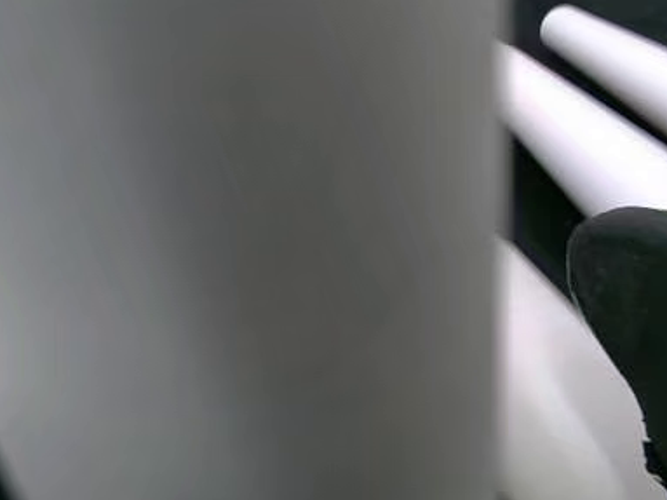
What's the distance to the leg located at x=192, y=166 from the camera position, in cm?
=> 5.4
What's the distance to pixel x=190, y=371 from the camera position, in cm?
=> 5.9
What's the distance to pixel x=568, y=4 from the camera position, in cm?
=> 41.9
